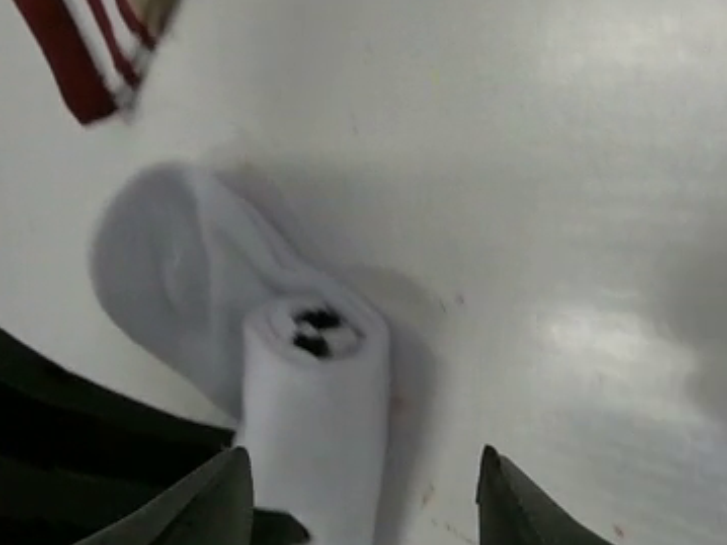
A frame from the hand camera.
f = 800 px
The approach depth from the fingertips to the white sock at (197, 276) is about 0.119 meters.
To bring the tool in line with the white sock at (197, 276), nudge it left.
